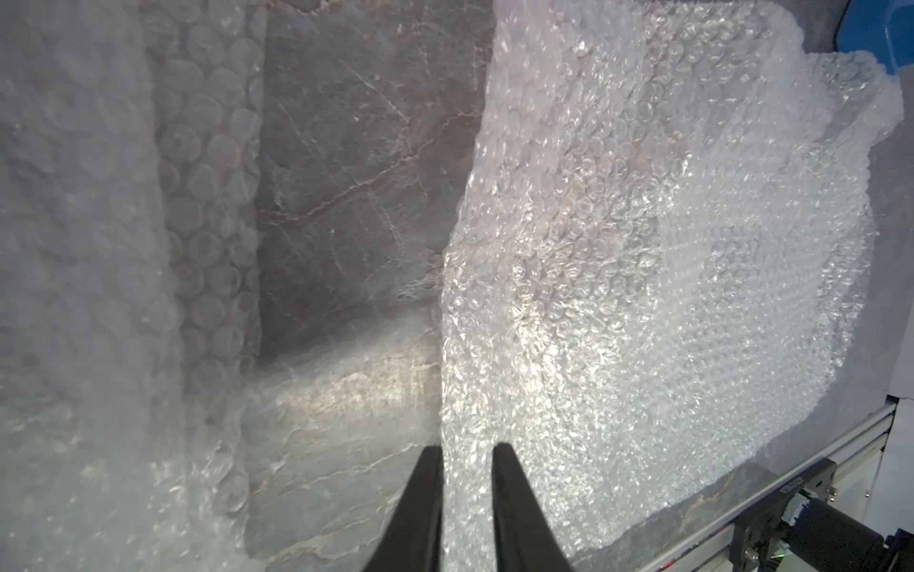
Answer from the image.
What horizontal-and-vertical displacement aligns the gripper with the bubble wrap located at column 658, row 255?
A: 12 cm left, then 1 cm up
B: 12 cm right, then 1 cm up
B
Going 5 cm along the direction the fingers point: short of the bubble wrap located at column 658, row 255 still?
A: No
B: Yes
B
